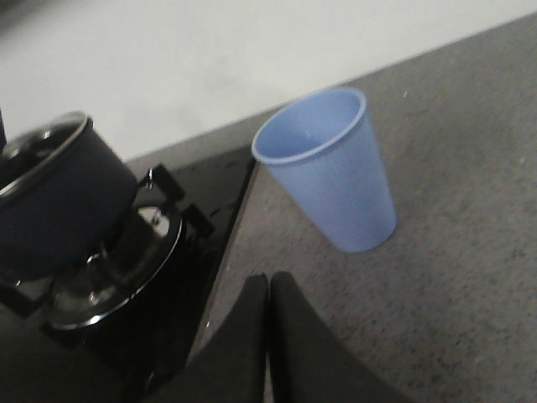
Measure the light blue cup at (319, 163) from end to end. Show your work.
True size ≈ 11.8 cm
Endpoints: (302, 98), (342, 249)
Size in pixels = sqrt((342 - 302)^2 + (249 - 98)^2) = 156 px
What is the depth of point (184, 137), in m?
0.67
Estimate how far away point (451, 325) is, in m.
0.24
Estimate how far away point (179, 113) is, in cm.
63.5
